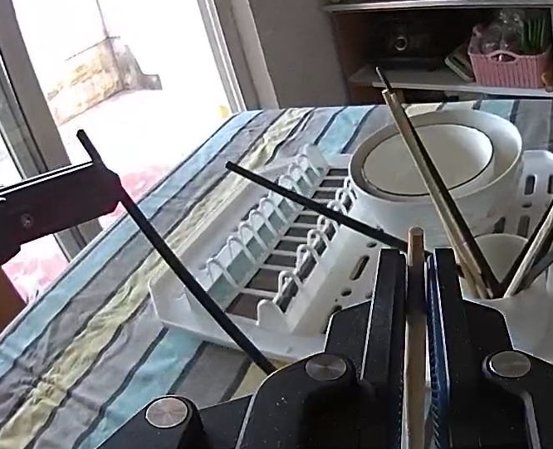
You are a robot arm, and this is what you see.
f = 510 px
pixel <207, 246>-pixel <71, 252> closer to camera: pixel <207, 246>
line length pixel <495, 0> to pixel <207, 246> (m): 1.0
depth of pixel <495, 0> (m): 1.1
